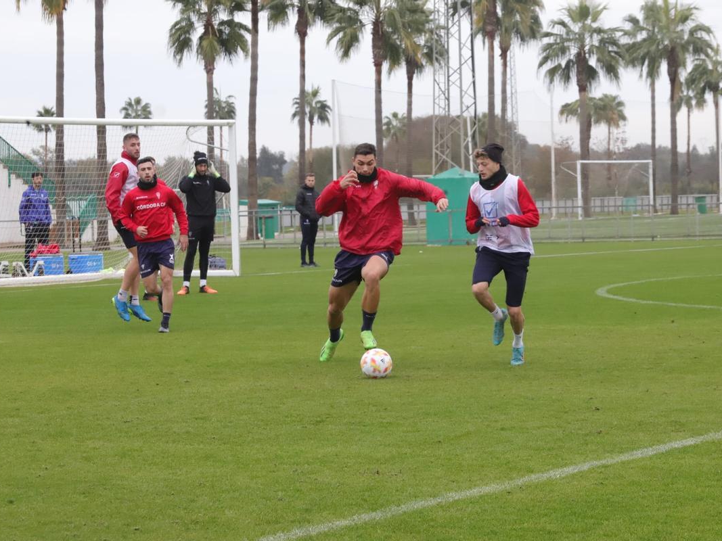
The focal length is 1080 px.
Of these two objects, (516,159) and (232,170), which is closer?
(232,170)

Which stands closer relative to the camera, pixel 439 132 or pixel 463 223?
pixel 463 223

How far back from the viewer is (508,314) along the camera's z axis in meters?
9.83

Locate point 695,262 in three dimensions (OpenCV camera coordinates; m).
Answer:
(7.24, -0.17, 23.28)

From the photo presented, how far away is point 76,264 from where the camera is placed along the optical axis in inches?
915

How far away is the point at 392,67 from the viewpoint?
57.6m

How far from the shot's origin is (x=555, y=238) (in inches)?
1558

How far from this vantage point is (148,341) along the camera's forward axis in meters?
11.7

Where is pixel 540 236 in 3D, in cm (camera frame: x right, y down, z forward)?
(670, -127, 4011)

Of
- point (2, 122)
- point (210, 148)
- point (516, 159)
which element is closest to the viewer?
point (2, 122)

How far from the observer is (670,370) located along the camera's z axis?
8.93m

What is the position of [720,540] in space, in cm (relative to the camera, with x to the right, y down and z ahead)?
(148, 111, 442)

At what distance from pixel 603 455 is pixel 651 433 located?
0.67 meters

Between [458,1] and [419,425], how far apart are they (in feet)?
134

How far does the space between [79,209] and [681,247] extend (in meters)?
16.7

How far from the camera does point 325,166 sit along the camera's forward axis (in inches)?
2968

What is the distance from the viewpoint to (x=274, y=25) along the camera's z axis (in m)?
50.7

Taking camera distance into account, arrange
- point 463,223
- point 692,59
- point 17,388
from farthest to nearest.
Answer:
point 692,59 → point 463,223 → point 17,388

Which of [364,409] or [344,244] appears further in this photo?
[344,244]

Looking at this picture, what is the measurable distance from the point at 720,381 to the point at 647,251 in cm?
2083

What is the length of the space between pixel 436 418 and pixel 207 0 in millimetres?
42797

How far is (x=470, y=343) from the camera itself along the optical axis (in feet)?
36.2

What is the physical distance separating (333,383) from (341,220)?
6.76 ft
